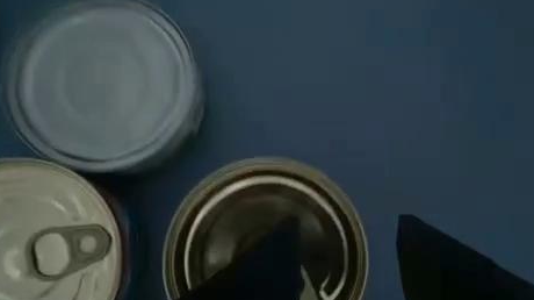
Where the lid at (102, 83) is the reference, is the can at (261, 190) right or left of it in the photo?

Right.

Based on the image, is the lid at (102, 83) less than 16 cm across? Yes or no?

Yes.

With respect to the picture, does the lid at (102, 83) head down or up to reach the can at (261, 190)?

Down.

